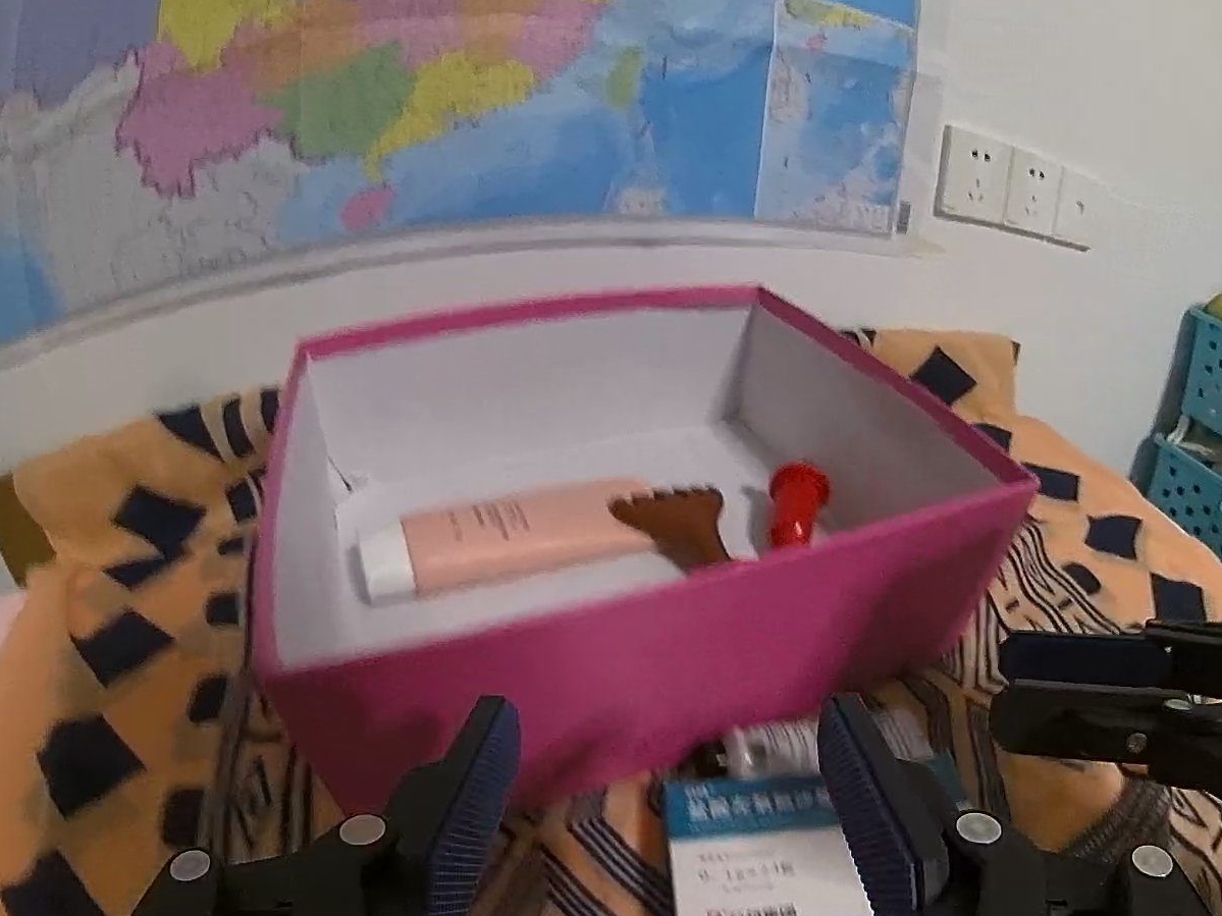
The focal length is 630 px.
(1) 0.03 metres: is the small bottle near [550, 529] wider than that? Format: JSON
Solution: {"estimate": true}
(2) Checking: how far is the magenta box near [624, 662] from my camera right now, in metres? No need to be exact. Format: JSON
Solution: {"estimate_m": 0.18}
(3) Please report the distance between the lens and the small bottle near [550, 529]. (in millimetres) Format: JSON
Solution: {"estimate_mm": 312}
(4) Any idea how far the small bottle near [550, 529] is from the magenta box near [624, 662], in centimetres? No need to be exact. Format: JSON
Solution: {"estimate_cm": 14}
